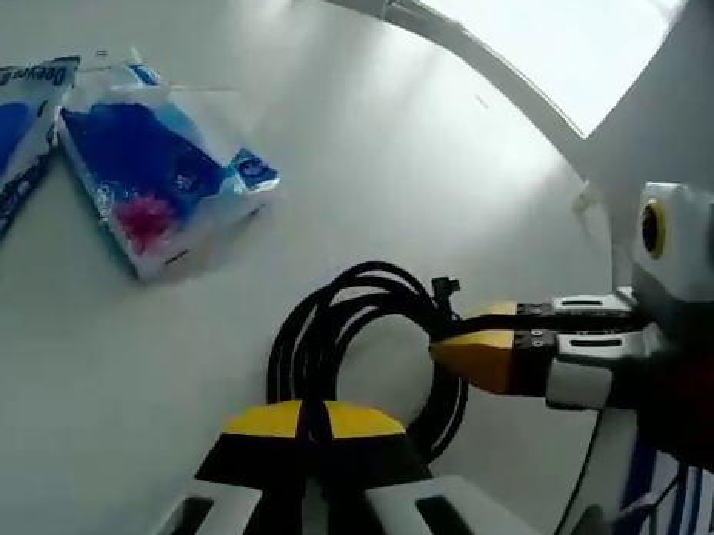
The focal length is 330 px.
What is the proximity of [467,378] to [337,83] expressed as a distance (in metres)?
0.338

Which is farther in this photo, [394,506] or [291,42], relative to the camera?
[291,42]

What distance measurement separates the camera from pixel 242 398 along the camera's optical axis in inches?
5.25

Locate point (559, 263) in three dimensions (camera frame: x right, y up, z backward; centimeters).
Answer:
(26.8, 0.1, -37.1)

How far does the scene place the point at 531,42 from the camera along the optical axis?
1443mm

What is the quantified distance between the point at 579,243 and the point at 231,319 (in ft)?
1.839

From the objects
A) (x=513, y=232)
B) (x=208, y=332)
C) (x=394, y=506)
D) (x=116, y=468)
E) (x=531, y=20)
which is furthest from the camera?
(x=531, y=20)

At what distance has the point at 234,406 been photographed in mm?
130

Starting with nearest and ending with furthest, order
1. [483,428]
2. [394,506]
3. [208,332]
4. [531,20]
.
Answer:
[394,506] → [208,332] → [483,428] → [531,20]

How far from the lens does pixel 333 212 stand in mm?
219

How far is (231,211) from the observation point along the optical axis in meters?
0.171

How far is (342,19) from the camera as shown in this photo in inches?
21.92

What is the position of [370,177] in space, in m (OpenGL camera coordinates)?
(0.011, 0.073, -0.259)

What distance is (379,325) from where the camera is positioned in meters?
0.188

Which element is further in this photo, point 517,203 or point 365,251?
point 517,203

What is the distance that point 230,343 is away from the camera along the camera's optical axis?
14.4 cm

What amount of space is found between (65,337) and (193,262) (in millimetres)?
80

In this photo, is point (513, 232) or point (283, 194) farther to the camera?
point (513, 232)

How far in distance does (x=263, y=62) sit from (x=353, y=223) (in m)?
0.234

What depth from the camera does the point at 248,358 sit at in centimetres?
14.4

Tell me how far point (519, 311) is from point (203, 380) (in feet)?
0.517

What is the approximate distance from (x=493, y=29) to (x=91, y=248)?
2355 millimetres

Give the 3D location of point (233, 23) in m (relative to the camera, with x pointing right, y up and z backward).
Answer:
(-0.168, 0.343, -0.340)
